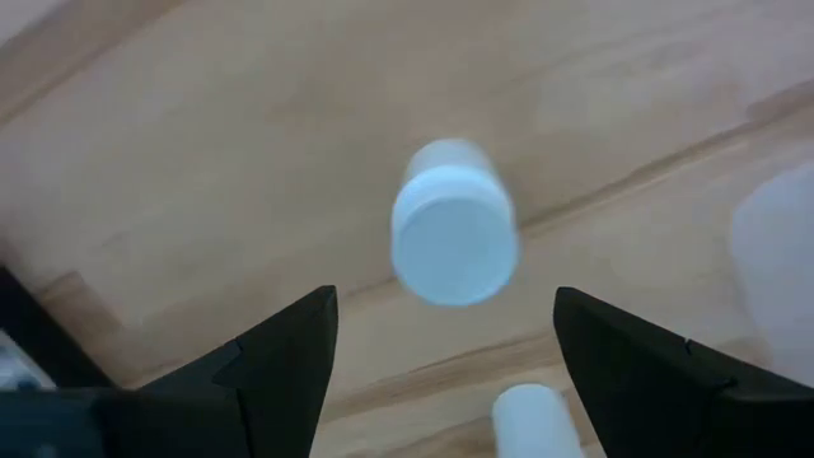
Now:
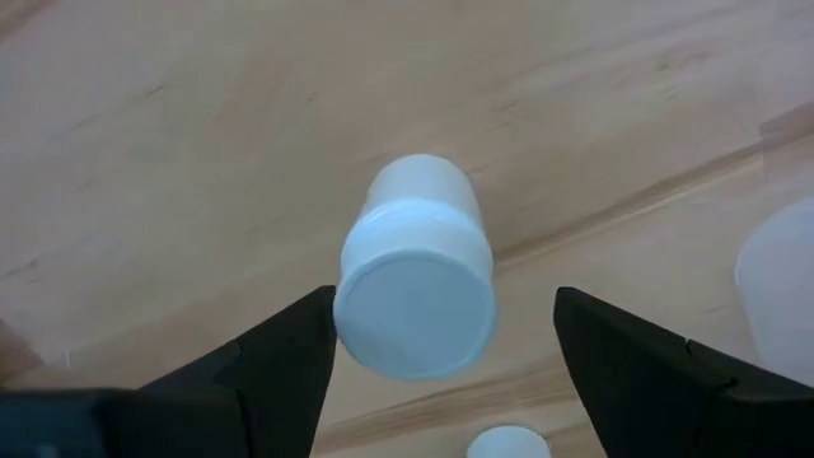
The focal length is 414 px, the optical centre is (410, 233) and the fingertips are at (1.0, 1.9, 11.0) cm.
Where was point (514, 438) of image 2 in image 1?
[534, 393]
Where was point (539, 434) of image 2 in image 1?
[557, 391]
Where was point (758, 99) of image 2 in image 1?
[741, 88]
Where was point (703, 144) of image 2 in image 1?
[695, 126]
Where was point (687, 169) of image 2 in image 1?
[679, 149]
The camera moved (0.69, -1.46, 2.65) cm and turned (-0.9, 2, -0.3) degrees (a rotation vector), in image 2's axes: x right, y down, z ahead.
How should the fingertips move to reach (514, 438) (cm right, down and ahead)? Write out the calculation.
Match in image 1: (534, 393)
Lens distortion: small
Corrected for the turn = (534, 393) rotated by (0.9, -2, 0.3) degrees = (517, 385)
Parallax in y = 385 - 438 = -53 px
Pixels from centre = 385 - 233 = 152 px
Depth = (focal length * move down - pixels from centre * move ahead) / parallax = (414 * (-1.46) - 152 * 2.65) / (-53) = (-604.44 - 402.8) / (-53) = -1007.24 / (-53) = 19.0 cm
Right of the camera = (x - centre x) * depth / focal length = (514 - 410) * 19.0 / 414 = 4.8 cm
Down from the camera = (y - centre y) * depth / focal length = (438 - 233) * 19.0 / 414 = 9.4 cm
Offset = (right, down, depth) - fingertips = (4.8, 9.4, 19.0) - (1.0, 1.9, 11.0) = (3.8, 7.5, 8.0) cm
Between the fingers? no
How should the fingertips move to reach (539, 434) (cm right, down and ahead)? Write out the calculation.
Match in image 1: (557, 391)
Lens distortion: small
Corrected for the turn = (557, 391) rotated by (0.9, -2, 0.3) degrees = (539, 383)
Parallax in y = 383 - 434 = -51 px
Pixels from centre = 383 - 233 = 150 px
Depth = (focal length * move down - pixels from centre * move ahead) / parallax = (414 * (-1.46) - 150 * 2.65) / (-51) = (-604.44 - 397.5) / (-51) = -1001.94 / (-51) = 19.6 cm
Right of the camera = (x - centre x) * depth / focal length = (539 - 410) * 19.6 / 414 = 6.1 cm
Down from the camera = (y - centre y) * depth / focal length = (434 - 233) * 19.6 / 414 = 9.5 cm
Offset = (right, down, depth) - fingertips = (6.1, 9.5, 19.6) - (1.0, 1.9, 11.0) = (5.1, 7.6, 8.6) cm
Between the fingers? no
